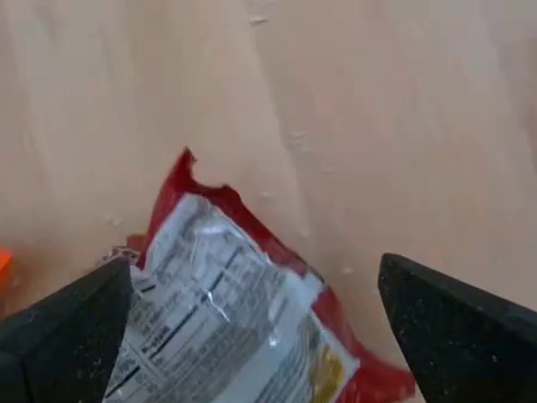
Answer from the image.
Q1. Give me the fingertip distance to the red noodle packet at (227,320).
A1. 15 mm away.

